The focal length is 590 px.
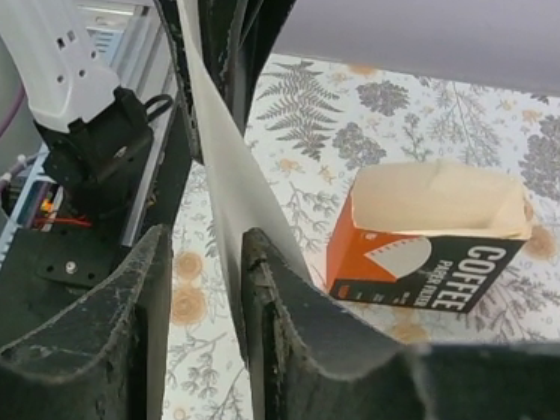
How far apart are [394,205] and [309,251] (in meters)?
0.13

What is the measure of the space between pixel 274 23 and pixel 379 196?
12.26 inches

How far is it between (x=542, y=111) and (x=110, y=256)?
52.8 cm

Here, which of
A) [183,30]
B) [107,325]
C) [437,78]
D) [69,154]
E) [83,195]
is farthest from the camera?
[437,78]

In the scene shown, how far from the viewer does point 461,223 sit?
0.51 m

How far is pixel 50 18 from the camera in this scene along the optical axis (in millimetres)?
393

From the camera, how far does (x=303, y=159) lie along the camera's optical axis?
2.117ft

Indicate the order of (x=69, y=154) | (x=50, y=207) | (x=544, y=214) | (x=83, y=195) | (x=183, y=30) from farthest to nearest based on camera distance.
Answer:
1. (x=544, y=214)
2. (x=50, y=207)
3. (x=83, y=195)
4. (x=69, y=154)
5. (x=183, y=30)

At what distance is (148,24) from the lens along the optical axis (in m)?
0.74

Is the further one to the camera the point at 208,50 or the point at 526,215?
the point at 526,215

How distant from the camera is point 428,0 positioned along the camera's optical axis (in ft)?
2.35

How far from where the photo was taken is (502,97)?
72.9 cm

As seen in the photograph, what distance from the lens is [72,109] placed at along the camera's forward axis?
1.420 feet

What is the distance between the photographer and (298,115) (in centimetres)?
68.0

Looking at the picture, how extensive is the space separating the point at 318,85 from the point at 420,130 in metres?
0.13

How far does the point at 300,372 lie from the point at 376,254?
424 mm

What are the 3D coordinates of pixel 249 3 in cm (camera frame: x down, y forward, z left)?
(-5.6, 15.6, 0.8)

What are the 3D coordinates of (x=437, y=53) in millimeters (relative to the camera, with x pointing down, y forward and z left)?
(-206, 777, -204)

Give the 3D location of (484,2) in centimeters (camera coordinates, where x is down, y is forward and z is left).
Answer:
(-24.8, 71.1, -24.2)

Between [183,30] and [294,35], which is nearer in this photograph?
[183,30]

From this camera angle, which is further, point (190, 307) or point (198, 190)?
point (198, 190)

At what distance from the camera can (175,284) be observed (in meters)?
0.55

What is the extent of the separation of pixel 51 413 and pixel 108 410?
0.95 inches
